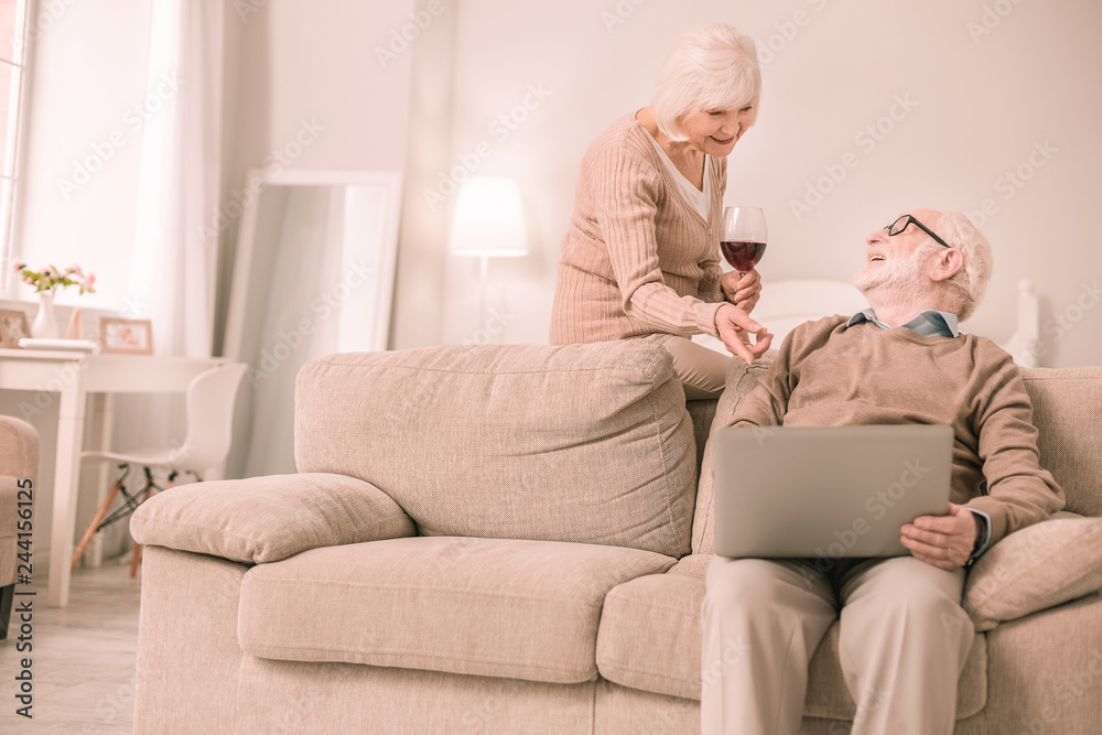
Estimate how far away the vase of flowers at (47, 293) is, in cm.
325.6
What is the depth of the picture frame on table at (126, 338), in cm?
380.0
